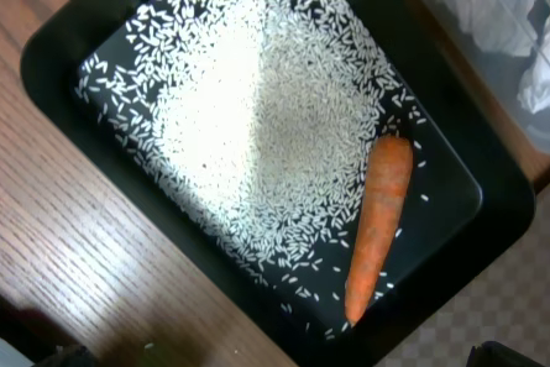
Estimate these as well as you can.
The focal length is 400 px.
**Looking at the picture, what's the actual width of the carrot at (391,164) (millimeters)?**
Roughly 23 mm

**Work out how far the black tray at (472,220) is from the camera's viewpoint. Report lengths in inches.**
Roughly 11.5 in

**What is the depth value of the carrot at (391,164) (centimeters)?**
Roughly 24.9 cm

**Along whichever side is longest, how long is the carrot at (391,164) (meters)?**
Roughly 0.120 m

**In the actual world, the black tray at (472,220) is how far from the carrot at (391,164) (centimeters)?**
Roughly 9.0 cm

